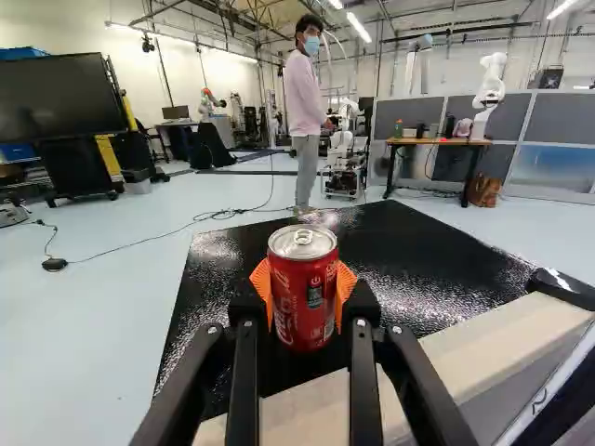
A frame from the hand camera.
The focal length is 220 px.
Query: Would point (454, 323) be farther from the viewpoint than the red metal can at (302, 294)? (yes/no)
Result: yes
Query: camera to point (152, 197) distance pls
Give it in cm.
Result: approx. 336.9 centimeters
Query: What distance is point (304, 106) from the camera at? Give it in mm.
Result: approx. 1859 millimeters
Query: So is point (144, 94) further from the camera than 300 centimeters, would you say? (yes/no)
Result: yes
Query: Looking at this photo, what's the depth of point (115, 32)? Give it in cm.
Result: approx. 450.0 centimeters
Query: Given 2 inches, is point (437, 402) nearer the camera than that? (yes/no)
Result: no
